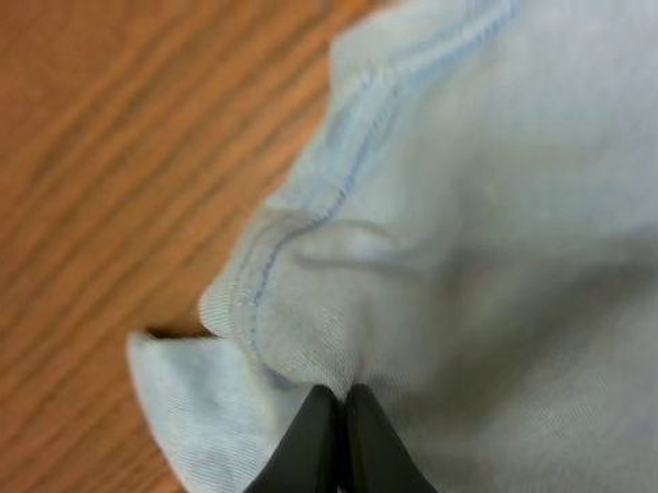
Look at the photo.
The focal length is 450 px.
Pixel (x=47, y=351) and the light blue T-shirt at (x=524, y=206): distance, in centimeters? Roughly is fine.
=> ~17 cm
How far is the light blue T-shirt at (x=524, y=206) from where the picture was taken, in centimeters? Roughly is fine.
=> ~13 cm
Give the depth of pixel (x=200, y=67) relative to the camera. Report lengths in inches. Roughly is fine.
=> ~6 in
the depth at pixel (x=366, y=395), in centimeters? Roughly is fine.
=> ~8 cm
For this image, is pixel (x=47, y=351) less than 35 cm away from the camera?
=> Yep
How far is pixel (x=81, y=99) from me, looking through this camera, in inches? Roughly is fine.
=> ~6 in
